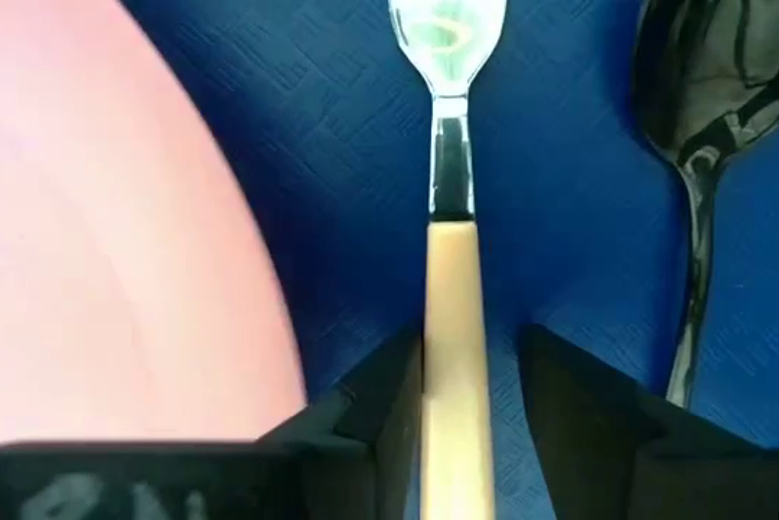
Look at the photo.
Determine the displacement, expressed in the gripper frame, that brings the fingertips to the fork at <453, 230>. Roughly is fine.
Left by 1 centimeter, then up by 3 centimeters, then back by 1 centimeter.
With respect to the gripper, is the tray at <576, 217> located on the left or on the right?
Right.
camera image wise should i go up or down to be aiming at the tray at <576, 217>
Up.
